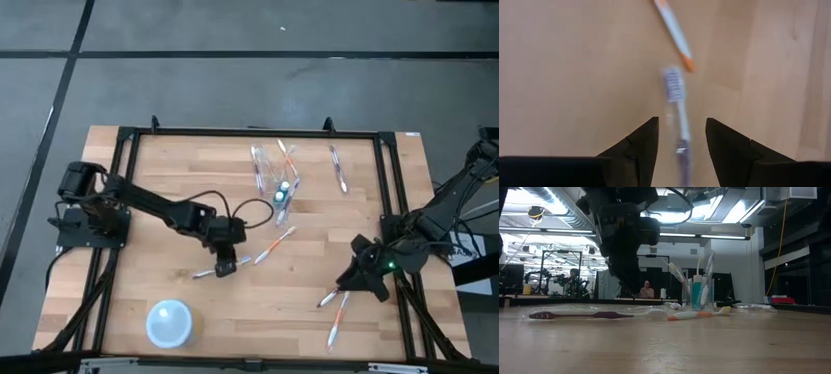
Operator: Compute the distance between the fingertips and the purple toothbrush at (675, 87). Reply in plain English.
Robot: I estimate 5.4 cm.
